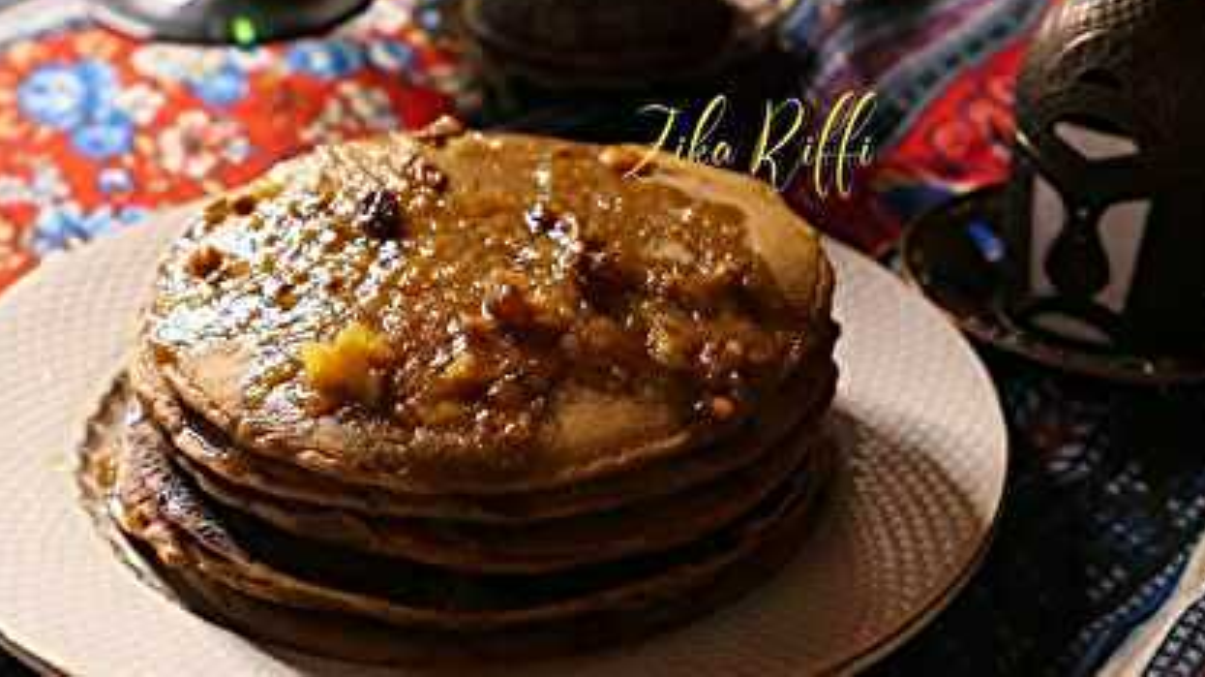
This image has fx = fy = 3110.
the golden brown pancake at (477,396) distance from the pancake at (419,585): 1.4 inches.
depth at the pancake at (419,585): 21.6 inches.
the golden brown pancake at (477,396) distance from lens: 21.4 inches.
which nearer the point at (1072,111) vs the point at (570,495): The point at (570,495).
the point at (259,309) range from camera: 22.4 inches.
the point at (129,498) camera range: 22.8 inches.
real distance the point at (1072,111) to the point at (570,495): 6.4 inches.
